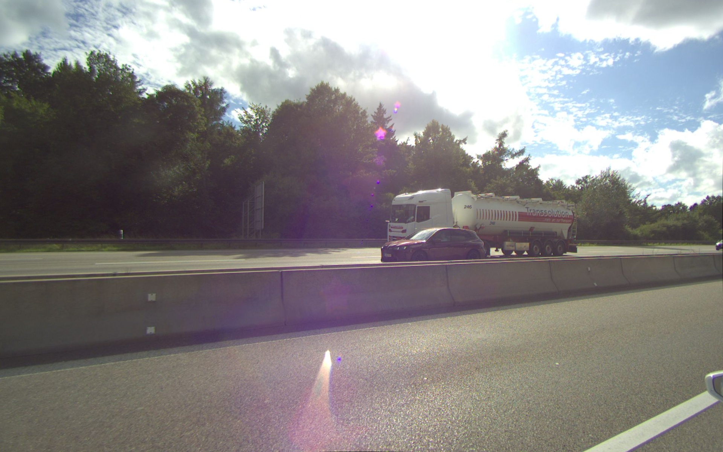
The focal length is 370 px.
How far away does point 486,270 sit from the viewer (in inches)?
327

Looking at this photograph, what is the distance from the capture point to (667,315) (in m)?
6.78

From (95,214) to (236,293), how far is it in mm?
39391

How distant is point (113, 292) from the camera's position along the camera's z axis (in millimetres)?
4836

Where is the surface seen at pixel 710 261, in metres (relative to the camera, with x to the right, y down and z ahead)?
(13.80, 1.26, 14.78)

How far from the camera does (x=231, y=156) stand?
5701 cm

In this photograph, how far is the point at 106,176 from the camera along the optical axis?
3463 centimetres

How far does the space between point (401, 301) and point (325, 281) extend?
5.06 ft

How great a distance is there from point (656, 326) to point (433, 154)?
150 feet

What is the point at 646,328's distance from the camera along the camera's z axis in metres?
5.80

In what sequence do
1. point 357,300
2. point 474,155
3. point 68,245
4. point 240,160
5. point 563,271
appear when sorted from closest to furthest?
point 357,300
point 563,271
point 68,245
point 240,160
point 474,155

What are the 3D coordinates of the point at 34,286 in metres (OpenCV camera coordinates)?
(-3.96, 0.66, 4.44)

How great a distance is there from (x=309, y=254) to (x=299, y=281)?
15.1 m

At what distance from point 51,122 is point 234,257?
109 feet

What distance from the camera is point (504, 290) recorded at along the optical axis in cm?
833

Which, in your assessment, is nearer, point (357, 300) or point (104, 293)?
point (104, 293)

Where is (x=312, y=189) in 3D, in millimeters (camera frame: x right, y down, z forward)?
(-5743, -4218, 41183)

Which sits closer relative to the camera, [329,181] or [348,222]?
[348,222]

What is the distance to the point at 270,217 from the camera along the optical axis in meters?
35.0

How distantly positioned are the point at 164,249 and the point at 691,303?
24016 mm

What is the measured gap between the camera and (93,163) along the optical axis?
35.0 meters

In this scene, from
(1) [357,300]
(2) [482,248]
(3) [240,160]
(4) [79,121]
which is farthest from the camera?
(3) [240,160]

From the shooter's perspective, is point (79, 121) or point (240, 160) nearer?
point (79, 121)
